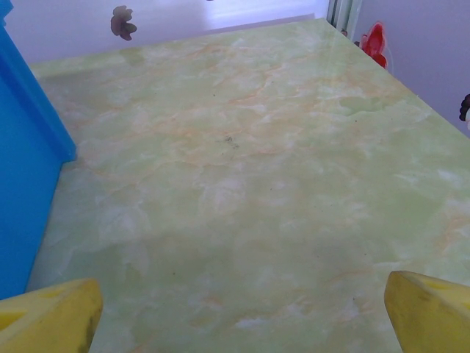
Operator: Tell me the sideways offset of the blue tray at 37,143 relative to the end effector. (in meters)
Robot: 0.139 metres to the left
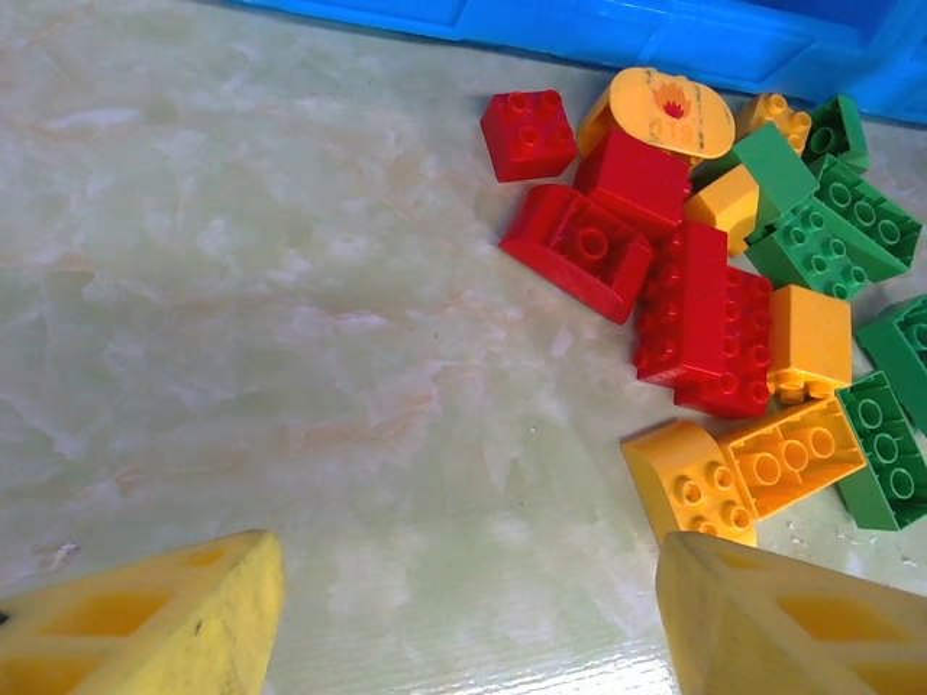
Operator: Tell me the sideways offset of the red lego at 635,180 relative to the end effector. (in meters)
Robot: 0.066 metres to the right
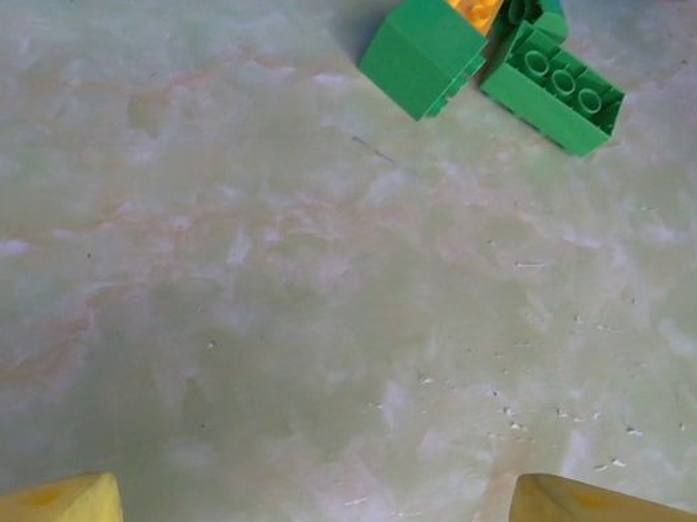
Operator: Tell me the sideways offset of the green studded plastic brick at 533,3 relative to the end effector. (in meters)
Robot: 0.103 metres to the right
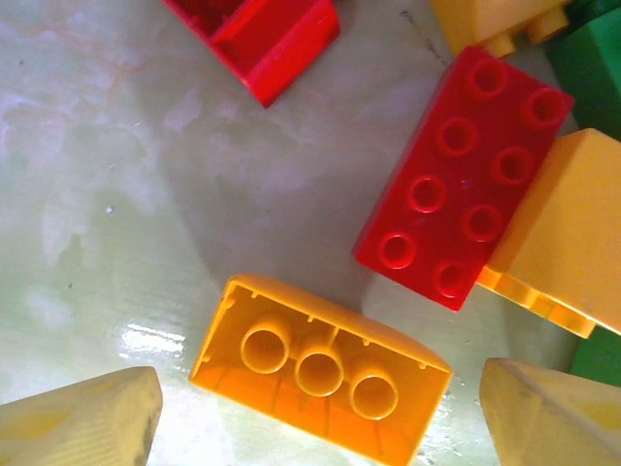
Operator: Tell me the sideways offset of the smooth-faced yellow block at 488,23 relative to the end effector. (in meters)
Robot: 0.043 metres to the right
